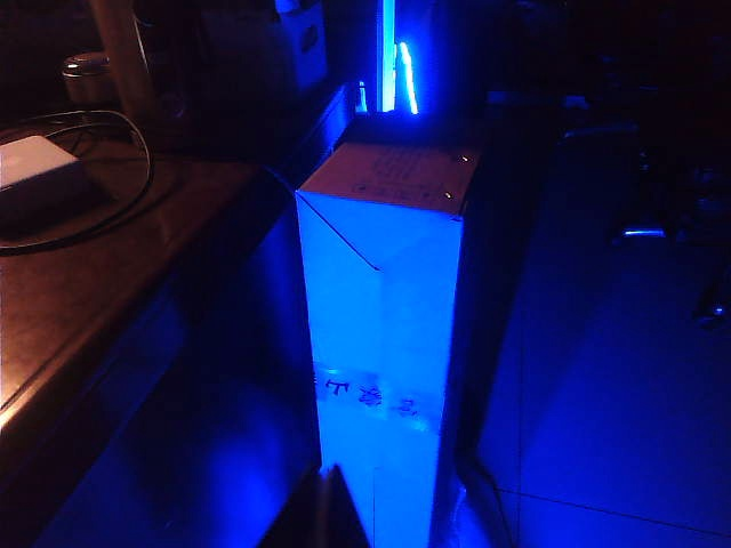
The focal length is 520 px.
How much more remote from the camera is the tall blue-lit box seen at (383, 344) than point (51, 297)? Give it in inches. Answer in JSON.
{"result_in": 3.7}

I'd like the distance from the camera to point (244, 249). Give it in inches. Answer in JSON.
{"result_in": 16.5}

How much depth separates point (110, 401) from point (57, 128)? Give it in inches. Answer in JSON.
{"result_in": 10.1}

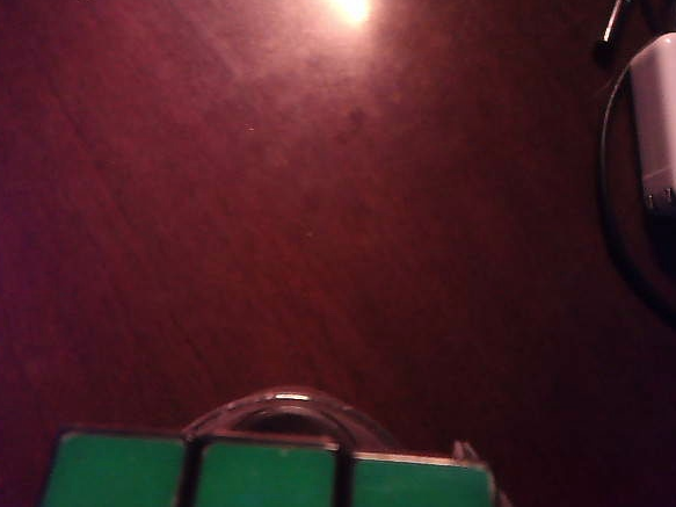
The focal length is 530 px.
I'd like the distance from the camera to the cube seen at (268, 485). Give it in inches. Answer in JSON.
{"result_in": 2.5}

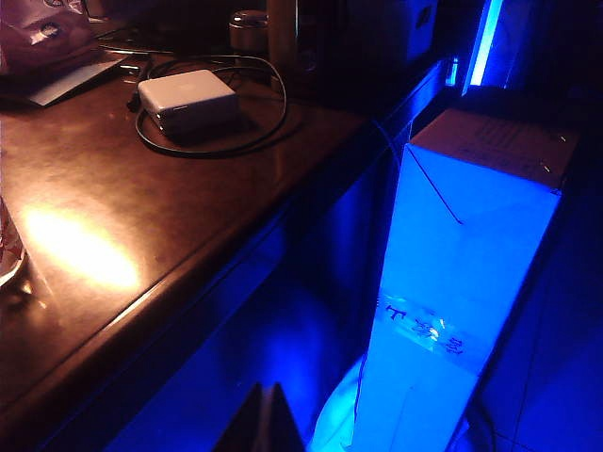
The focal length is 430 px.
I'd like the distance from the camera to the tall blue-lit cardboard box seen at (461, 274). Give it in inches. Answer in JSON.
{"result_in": 14.5}

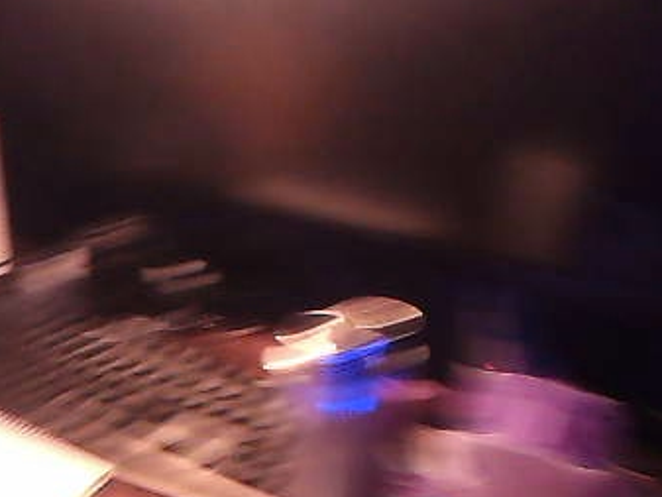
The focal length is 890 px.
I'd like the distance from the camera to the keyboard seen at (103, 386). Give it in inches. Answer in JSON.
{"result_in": 29.9}

